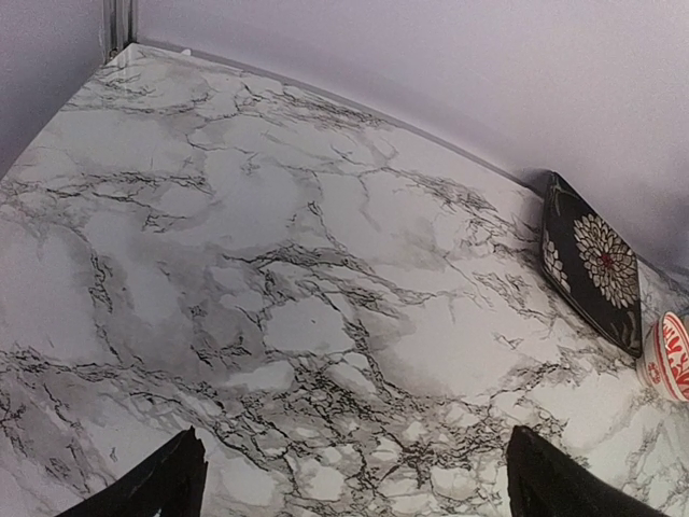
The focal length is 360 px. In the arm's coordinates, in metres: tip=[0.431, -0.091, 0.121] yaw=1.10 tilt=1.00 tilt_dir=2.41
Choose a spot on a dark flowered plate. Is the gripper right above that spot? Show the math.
Dark flowered plate: at (589, 264)
Where the gripper would land: (281, 453)
Error right in the image ≈ 0.349 m
Error up in the image ≈ 0.185 m
Image right, in the arm's axes = (cos(yaw), sin(yaw)) = (cos(1.10), sin(1.10)) = (0.454, 0.891)
Image up, in the arm's axes = (-sin(yaw), cos(yaw)) = (-0.891, 0.454)
Move = error right × image right + error up × image up = 0.349 × (0.454, 0.891) + 0.185 × (-0.891, 0.454) = (-0.006, 0.395) m
Goal = tip + move = (0.431, -0.091) + (-0.006, 0.395) = (0.425, 0.304) m
Distance to move = √((-0.006)² + 0.395²) = 0.395 m
Lined up (within 0.02 m)? 0.395 ≥ 0.02, so no
